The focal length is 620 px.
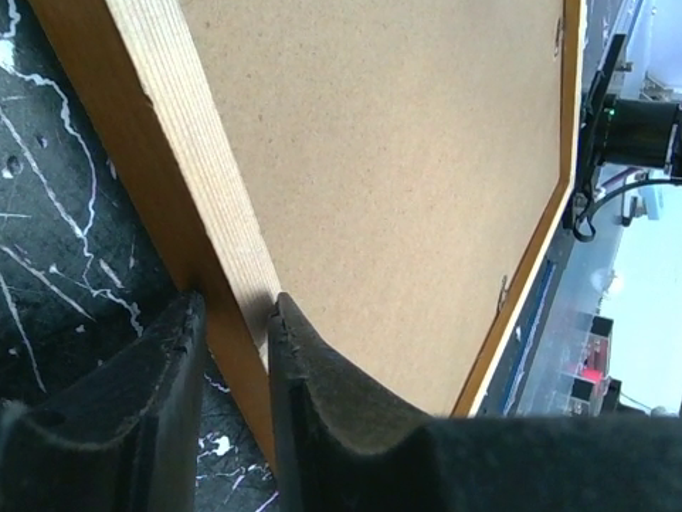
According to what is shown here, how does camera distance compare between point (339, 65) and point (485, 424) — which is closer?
point (485, 424)

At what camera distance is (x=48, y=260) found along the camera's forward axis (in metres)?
0.111

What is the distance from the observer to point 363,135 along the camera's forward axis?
0.203 meters

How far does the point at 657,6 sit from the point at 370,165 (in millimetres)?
779

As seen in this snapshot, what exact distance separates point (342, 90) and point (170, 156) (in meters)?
0.087

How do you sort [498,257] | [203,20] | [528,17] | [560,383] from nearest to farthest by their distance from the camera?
[203,20]
[528,17]
[498,257]
[560,383]

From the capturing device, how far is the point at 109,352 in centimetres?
13.1

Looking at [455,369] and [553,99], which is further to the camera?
[553,99]

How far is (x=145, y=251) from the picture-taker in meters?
0.134

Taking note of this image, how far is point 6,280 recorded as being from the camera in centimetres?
10.4

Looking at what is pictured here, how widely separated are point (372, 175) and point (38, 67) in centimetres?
13.1

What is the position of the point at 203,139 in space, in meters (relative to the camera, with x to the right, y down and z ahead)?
(-0.027, -0.022, 0.115)

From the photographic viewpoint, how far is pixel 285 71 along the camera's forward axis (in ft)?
0.517

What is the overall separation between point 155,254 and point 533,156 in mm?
321

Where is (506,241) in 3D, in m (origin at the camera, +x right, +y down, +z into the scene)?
(0.098, -0.009, 0.392)

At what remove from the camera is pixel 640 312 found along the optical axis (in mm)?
1713

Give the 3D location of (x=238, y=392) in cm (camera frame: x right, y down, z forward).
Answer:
(-2.9, 3.8, 17.2)

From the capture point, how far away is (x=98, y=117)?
0.109 m

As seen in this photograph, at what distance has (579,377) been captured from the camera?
0.994m

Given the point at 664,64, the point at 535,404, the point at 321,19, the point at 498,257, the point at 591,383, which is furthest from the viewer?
the point at 591,383

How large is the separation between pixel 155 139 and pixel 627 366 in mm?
1613

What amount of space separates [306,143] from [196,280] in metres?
0.056
